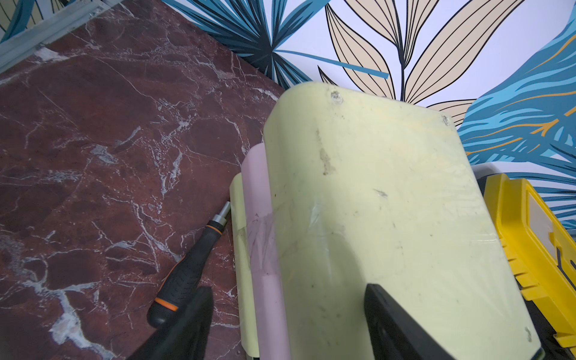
Q1. What depth does the camera see point (524,180) at?
1: 62 centimeters
2: 39 centimeters
A1. 2: 39 centimeters

Q2. How far from the camera would you say point (106,214) is?
1: 39 centimeters
2: 10 centimeters
3: 25 centimeters
4: 16 centimeters
A2. 3: 25 centimeters

Q3. What's the camera depth reading for point (175,317)?
1: 12 centimeters
2: 4 centimeters
3: 3 centimeters
4: 7 centimeters
A3. 4: 7 centimeters

